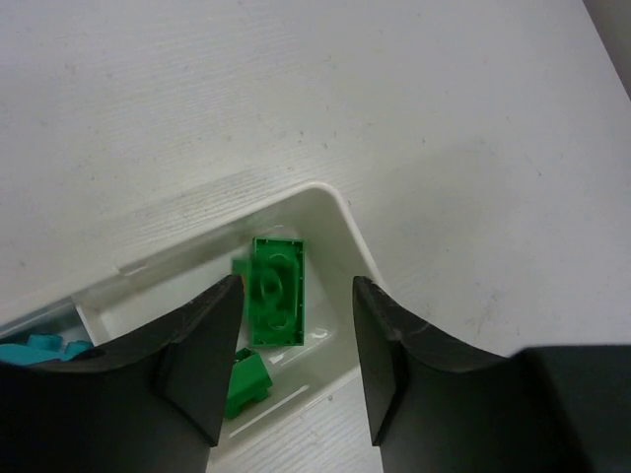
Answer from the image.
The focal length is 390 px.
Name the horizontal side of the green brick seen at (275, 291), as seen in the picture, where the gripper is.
Right.

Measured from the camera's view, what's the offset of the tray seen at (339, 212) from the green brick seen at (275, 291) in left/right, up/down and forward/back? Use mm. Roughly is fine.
Right by 36 mm / up by 44 mm / back by 24 mm.

